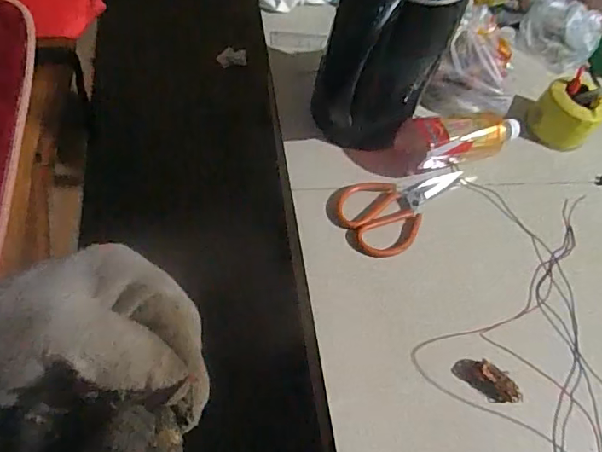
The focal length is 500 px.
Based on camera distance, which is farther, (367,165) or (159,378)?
(367,165)

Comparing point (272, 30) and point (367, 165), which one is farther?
point (272, 30)

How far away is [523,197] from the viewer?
2.364ft

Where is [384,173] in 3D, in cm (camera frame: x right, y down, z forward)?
(11.2, -7.1, 70.4)

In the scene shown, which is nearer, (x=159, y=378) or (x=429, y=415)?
(x=159, y=378)

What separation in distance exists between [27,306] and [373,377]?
423mm

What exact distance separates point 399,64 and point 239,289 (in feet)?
1.535

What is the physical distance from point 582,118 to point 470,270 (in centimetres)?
29.2

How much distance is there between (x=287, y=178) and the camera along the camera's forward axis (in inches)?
26.88

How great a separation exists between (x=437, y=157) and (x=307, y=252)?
22.2 cm

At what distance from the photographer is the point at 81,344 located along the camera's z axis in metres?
0.198

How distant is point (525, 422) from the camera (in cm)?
54.6

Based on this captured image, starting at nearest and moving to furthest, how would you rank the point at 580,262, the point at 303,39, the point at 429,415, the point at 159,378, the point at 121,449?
the point at 121,449 < the point at 159,378 < the point at 429,415 < the point at 580,262 < the point at 303,39

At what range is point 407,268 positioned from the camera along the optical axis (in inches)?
24.82

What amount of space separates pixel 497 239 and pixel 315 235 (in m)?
0.236

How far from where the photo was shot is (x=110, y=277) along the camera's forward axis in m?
0.227

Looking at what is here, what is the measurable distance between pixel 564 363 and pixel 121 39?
1100 millimetres

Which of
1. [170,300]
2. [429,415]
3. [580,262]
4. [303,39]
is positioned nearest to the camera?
[170,300]

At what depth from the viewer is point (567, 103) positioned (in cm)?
75.0

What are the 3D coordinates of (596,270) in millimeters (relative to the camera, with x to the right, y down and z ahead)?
(376, 59, 672)

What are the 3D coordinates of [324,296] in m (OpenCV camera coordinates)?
(0.027, 0.085, 0.599)

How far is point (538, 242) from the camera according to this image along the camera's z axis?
67.8cm

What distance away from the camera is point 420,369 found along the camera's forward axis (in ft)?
1.855
